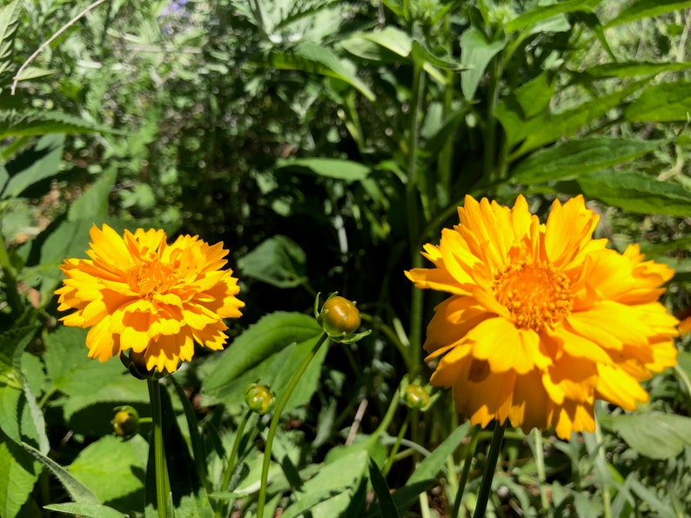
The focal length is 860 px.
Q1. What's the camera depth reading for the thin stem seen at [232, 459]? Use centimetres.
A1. Seen from the camera, the thin stem seen at [232, 459] lies at a depth of 21.1 cm.

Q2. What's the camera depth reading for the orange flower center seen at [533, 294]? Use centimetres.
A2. Seen from the camera, the orange flower center seen at [533, 294] lies at a depth of 19.3 cm.

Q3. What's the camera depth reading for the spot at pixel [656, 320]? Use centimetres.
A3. Seen from the camera, the spot at pixel [656, 320] lies at a depth of 18.1 cm.

